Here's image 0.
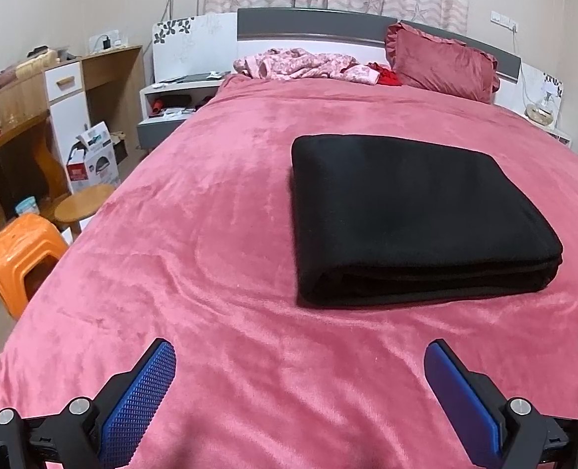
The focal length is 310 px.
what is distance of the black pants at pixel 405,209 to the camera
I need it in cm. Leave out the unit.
23.4
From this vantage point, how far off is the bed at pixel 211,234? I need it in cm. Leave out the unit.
30.5
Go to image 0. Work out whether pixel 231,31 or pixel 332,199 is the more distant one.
pixel 231,31
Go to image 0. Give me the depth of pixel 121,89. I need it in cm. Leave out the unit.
167.0
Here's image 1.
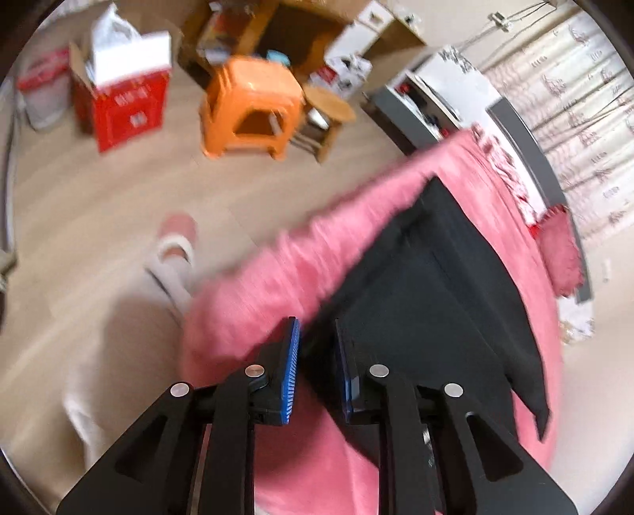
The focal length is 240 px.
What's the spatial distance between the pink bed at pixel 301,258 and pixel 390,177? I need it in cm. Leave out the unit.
22.8
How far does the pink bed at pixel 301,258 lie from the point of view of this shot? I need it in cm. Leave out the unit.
17.9
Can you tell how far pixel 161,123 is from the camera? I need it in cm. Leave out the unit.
59.7
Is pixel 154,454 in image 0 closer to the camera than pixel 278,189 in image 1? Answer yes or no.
yes
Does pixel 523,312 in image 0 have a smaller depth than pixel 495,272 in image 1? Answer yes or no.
yes
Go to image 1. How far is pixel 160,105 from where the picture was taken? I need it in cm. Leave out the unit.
53.1
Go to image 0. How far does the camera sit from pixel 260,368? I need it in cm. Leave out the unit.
18.7
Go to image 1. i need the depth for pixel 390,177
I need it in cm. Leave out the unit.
33.0
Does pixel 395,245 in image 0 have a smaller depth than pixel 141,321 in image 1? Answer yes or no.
yes
